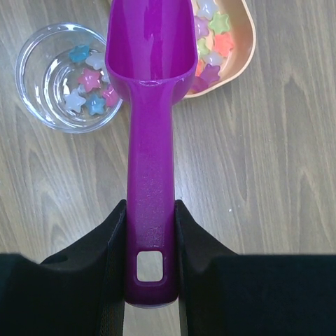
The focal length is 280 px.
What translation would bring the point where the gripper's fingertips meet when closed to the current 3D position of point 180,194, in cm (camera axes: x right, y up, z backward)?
(2.2, -0.9, -15.1)

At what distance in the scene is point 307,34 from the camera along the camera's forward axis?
28.8 centimetres

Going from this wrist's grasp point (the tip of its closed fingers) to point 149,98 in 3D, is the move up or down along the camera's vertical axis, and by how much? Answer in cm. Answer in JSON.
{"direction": "up", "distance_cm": 5.8}

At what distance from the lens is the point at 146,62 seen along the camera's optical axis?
0.19 m

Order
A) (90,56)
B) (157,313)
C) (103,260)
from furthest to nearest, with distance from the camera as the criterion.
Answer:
(157,313) → (90,56) → (103,260)

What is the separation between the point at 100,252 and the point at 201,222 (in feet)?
0.78

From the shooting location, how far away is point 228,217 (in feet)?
1.02

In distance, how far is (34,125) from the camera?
10.62 inches

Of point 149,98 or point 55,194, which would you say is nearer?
point 149,98

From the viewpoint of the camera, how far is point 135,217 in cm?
11.9

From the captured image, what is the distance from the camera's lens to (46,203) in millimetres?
283

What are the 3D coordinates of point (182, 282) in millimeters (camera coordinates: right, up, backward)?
(4, -34, -82)

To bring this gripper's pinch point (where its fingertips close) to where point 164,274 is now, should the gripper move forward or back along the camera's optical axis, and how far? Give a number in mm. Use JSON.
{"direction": "back", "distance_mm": 37}

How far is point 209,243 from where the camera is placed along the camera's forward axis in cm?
8.9

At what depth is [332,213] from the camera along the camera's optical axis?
327 millimetres

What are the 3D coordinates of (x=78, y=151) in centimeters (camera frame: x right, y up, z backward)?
(-9.1, 1.7, -27.9)

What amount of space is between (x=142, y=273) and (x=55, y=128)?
0.635ft

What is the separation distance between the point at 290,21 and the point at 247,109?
0.10 metres

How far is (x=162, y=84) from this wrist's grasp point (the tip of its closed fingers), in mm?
67

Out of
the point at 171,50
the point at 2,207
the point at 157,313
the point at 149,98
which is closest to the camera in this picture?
the point at 149,98

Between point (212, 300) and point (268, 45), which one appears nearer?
point (212, 300)

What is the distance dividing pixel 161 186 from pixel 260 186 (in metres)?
0.21

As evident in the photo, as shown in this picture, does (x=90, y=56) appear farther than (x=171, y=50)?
Yes

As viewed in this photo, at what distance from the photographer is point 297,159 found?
1.018ft

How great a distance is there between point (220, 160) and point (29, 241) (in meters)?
0.22

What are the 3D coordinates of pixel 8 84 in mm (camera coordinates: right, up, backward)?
(-154, 80, -261)

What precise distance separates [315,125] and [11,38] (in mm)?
324
